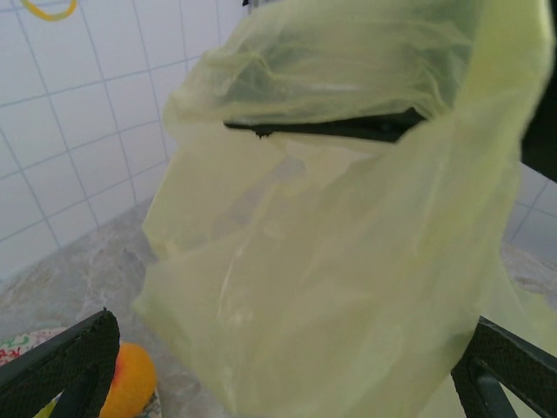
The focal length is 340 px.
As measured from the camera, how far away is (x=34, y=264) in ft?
1.506

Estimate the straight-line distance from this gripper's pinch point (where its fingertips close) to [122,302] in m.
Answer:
0.369

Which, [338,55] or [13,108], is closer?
[338,55]

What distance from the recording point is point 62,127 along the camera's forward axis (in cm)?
43.9

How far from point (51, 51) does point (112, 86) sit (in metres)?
0.083

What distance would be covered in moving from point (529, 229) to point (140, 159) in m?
0.622

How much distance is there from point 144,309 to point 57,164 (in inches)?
9.06

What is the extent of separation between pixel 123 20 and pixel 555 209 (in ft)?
2.157

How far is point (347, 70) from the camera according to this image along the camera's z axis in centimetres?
10.6

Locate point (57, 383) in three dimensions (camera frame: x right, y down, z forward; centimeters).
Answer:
(-4.6, 3.6, 7.1)

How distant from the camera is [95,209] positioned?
52.1 centimetres

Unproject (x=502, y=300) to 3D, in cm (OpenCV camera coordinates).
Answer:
(26.4, 10.6, 39.5)

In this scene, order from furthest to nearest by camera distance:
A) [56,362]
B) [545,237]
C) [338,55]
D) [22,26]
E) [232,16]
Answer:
1. [232,16]
2. [545,237]
3. [22,26]
4. [338,55]
5. [56,362]

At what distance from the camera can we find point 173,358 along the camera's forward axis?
351 millimetres

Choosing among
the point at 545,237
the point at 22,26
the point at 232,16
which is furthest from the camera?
the point at 232,16

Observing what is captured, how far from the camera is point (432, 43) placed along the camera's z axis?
0.096m

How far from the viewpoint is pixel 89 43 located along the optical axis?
42.7 centimetres

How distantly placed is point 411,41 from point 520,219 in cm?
54.5

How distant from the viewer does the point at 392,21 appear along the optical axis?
3.78 inches

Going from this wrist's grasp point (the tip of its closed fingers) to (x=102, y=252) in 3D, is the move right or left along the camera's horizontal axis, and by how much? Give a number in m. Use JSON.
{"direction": "left", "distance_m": 0.244}

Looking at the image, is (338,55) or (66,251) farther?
(66,251)

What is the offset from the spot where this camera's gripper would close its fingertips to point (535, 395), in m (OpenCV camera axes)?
(0.047, 0.002, -0.033)

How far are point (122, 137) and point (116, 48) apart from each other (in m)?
0.123

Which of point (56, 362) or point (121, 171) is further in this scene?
point (121, 171)

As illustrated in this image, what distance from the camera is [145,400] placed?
0.953 feet

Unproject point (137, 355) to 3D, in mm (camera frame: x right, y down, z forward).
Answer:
(-122, 127, 296)

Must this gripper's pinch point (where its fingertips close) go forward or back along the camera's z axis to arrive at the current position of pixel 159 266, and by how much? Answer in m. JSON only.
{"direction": "forward", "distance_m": 0.348}
